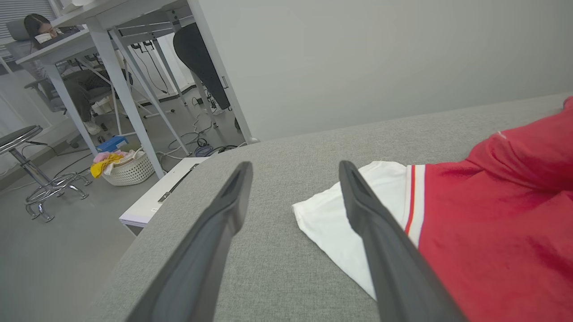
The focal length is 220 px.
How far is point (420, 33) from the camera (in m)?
0.492
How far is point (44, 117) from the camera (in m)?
2.121
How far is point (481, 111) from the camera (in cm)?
33.7
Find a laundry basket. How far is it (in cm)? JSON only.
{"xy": [127, 167], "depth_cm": 113.6}
